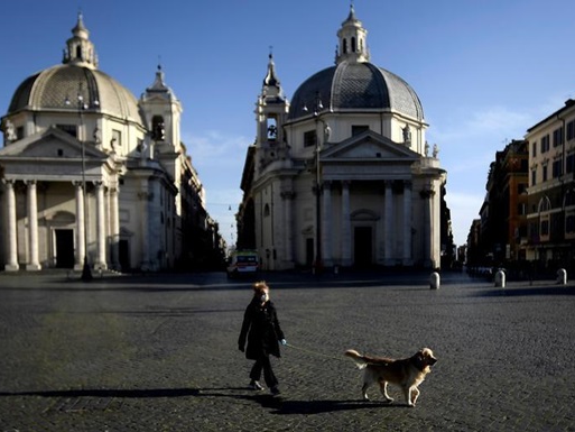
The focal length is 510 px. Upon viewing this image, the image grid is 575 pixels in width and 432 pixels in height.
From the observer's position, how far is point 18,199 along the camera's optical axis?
43524mm

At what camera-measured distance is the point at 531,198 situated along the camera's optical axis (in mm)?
55093

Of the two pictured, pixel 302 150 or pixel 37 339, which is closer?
pixel 37 339

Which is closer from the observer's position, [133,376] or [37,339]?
[133,376]

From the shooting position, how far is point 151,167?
49.5 meters

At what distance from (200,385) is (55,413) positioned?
2064mm

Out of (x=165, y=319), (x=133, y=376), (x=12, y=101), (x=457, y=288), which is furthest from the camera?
(x=12, y=101)

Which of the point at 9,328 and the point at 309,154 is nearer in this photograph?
the point at 9,328

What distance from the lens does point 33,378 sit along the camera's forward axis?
798 centimetres

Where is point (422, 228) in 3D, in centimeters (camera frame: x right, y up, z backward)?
(1294, -119, -4991)

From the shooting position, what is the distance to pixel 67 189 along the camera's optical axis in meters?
44.7

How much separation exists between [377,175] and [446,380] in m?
39.1

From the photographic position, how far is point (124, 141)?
5103 cm

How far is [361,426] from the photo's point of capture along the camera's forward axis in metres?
5.90

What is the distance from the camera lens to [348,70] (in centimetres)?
5236

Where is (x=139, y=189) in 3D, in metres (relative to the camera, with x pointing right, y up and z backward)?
(-14.50, 2.64, -49.64)

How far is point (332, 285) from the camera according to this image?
2793cm

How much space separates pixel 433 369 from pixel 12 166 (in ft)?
137

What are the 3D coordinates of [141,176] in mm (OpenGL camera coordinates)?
(-14163, 3813, -49246)

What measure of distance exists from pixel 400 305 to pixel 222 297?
7460mm

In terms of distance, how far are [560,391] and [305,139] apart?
46.5 metres

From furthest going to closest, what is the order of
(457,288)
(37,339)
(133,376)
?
(457,288), (37,339), (133,376)

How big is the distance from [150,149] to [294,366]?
4883cm
